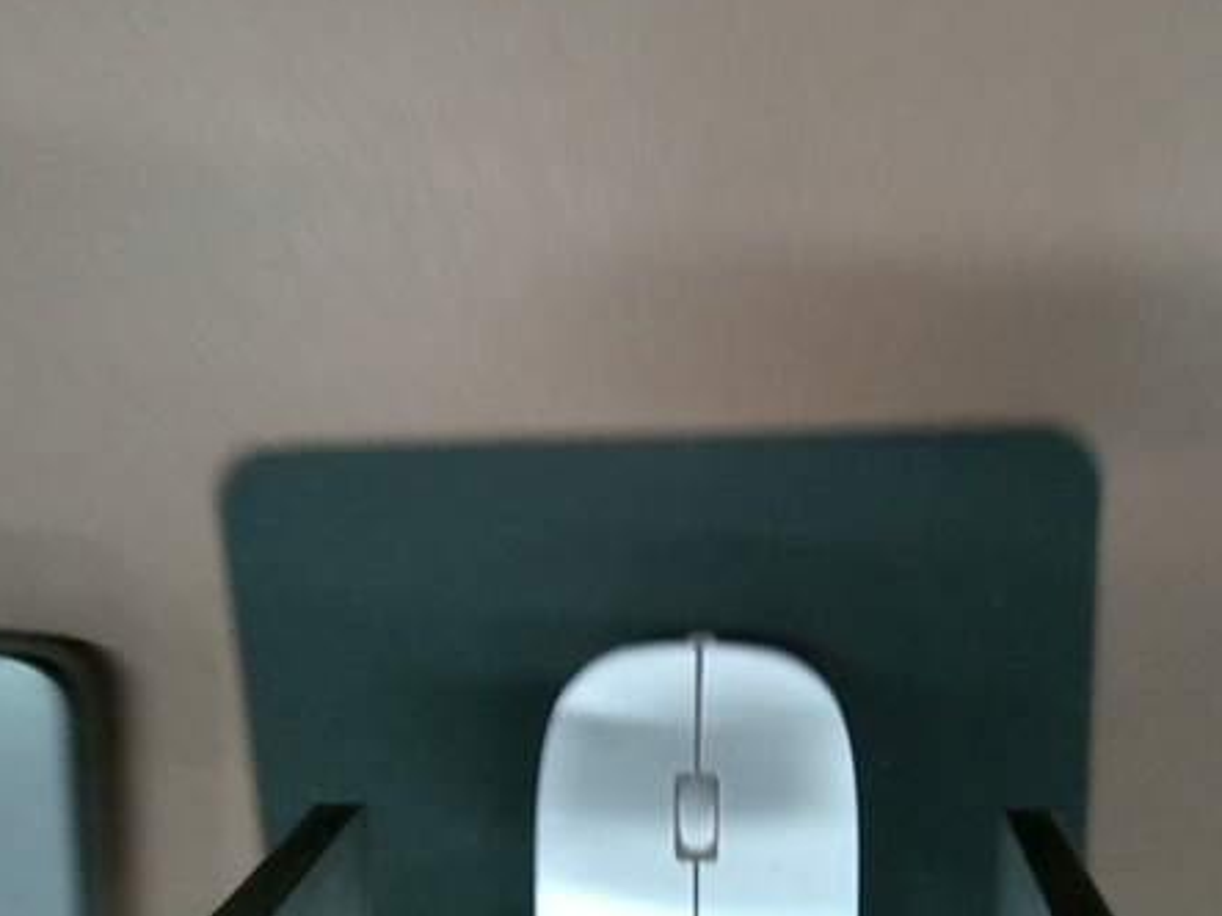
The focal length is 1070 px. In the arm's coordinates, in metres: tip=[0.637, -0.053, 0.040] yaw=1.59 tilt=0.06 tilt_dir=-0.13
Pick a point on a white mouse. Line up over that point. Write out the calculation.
White mouse: pixel (696, 818)
Going straight down, the gripper lands at: (695, 782)
Error right in the picture ≈ 0.001 m
Error up in the picture ≈ -0.007 m
Picture right, in the arm's axes = (cos(yaw), sin(yaw)) = (cos(1.59), sin(1.59)) = (-0.019, 1.000)
Picture up, in the arm's axes = (-sin(yaw), cos(yaw)) = (-1.000, -0.019)
Move = error right * picture right + error up * picture up = 0.001 * (-0.019, 1.000) + (-0.007) * (-1.000, -0.019) = (0.007, 0.001) m
Target = tip + move = (0.637, -0.053) + (0.007, 0.001) = (0.644, -0.052) m
Distance to move = sqrt(0.007^2 + 0.001^2) = 0.007 m
Lined up already (within 0.02 m)? 0.007 < 0.02, so yes
